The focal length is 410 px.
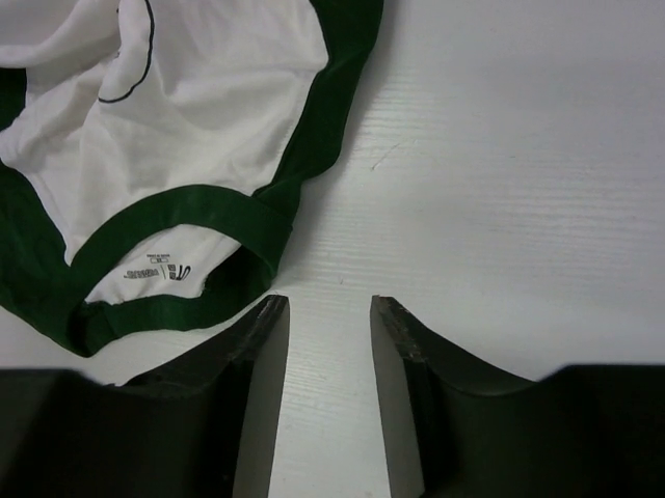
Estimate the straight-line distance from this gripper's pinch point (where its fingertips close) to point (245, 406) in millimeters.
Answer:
70

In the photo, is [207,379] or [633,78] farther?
[633,78]

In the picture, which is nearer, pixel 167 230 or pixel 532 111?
pixel 532 111

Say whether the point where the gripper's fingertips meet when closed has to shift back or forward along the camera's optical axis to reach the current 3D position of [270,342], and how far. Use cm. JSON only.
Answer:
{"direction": "back", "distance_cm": 3.8}

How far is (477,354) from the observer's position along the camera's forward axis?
22.6 cm

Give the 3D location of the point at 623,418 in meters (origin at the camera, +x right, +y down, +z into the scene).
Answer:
(0.022, 0.013, 0.031)

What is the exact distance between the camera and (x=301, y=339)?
0.253 meters

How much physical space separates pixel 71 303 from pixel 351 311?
7.71 inches

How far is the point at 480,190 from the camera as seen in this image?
22.2cm

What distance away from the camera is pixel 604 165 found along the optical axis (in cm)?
20.6

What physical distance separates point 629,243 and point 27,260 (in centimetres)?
38.7

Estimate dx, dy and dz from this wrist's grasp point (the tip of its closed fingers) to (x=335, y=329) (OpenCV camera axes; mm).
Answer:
(4, 29, 98)

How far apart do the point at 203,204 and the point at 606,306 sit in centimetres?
22.9

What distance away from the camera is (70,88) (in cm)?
26.3

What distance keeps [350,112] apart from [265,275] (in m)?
0.108

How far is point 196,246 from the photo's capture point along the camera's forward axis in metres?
0.264

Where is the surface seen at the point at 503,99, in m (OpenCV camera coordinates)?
(0.093, -0.079, 0.217)

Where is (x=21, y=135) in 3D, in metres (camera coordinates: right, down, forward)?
(-0.216, -0.079, 0.283)

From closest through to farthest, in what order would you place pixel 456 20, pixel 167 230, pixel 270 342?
pixel 270 342, pixel 456 20, pixel 167 230

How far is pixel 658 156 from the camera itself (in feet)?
0.655

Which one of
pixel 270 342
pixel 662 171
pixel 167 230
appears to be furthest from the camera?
pixel 167 230

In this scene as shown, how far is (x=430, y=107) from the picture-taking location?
0.227m

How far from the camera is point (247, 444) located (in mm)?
83

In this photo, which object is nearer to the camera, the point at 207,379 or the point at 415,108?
the point at 207,379

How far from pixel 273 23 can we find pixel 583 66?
165mm

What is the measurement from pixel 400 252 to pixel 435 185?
43 millimetres

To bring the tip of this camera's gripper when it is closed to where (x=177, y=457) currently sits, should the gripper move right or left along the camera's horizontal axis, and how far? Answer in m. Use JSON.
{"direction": "left", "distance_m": 0.021}
